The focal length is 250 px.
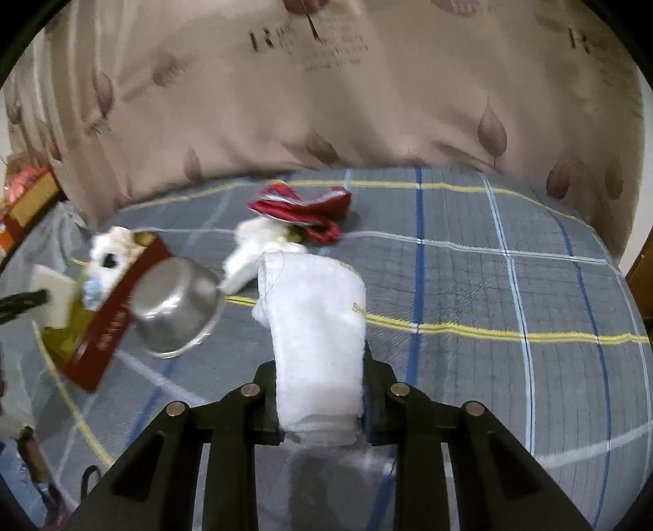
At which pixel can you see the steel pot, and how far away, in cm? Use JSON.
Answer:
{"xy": [178, 313], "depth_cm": 20.5}

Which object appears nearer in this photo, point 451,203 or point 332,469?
point 332,469

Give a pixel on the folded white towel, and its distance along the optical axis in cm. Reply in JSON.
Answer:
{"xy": [316, 339], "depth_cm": 9.5}

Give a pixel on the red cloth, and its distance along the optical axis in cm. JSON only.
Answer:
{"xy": [302, 208], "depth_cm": 25.4}

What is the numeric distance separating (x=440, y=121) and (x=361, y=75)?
0.443 feet

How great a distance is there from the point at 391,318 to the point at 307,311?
0.121 m

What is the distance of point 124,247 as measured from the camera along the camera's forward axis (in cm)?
27.1

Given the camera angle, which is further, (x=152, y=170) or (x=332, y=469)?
(x=152, y=170)

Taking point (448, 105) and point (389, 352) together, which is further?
point (448, 105)

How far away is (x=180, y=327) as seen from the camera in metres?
0.207

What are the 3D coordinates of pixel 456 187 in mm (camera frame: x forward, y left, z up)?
(304, -184, 126)

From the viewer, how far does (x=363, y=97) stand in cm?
27.8

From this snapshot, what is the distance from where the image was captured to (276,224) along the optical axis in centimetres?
27.4

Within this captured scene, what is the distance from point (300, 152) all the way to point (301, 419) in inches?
15.64

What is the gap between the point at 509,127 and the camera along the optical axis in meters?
0.258

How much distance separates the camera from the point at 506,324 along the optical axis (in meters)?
0.176

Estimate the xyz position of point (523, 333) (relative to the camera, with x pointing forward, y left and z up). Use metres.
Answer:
(0.165, -0.172, -0.049)

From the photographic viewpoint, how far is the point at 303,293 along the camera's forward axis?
0.346 ft

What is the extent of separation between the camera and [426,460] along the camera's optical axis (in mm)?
46

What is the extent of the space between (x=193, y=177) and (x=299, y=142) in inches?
9.80

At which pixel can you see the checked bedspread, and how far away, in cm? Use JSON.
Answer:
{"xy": [490, 286], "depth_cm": 20.7}
